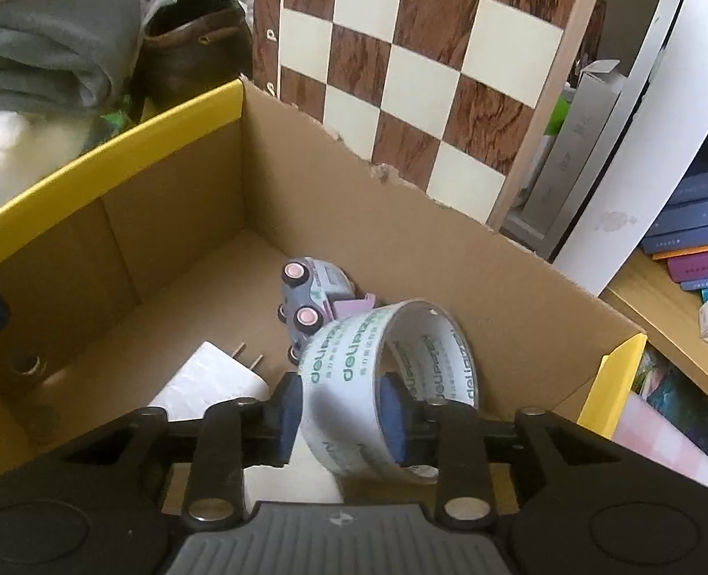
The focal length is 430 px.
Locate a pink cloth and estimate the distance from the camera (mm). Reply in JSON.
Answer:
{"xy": [662, 434], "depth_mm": 248}

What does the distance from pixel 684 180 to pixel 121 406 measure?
15.93 inches

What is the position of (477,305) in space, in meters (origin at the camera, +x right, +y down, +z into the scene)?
(0.058, 0.009, 0.197)

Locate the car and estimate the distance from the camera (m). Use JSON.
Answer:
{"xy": [311, 299], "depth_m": 0.226}

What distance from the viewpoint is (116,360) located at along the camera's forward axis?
0.234 meters

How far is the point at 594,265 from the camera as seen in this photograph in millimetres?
246

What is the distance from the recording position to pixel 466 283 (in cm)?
19.4

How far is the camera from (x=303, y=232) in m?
0.256

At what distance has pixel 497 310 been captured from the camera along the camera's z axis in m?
0.191

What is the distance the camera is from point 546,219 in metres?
0.335

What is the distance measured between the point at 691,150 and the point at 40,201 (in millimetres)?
315

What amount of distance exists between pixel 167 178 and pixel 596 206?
24.4 centimetres

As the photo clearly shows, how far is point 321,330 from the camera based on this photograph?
200 mm

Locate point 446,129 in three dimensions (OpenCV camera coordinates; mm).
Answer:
(37, -61, 160)

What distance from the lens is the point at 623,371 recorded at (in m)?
0.137

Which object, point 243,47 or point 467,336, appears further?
point 243,47

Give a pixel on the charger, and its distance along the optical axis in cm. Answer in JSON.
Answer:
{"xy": [213, 378], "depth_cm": 20.6}

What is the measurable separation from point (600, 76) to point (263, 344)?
291 millimetres

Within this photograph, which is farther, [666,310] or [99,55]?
[666,310]

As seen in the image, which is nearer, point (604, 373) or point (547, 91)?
point (547, 91)
